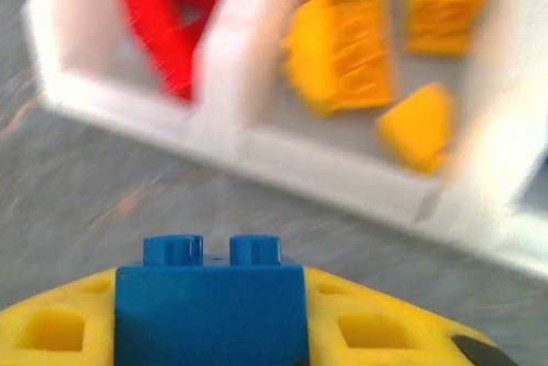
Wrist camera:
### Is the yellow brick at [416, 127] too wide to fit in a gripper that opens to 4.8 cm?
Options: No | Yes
No

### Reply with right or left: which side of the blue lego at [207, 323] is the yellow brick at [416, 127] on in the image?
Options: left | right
right

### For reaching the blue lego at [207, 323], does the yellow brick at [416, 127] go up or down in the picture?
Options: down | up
down

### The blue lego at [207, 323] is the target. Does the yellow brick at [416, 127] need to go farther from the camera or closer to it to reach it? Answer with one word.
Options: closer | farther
closer

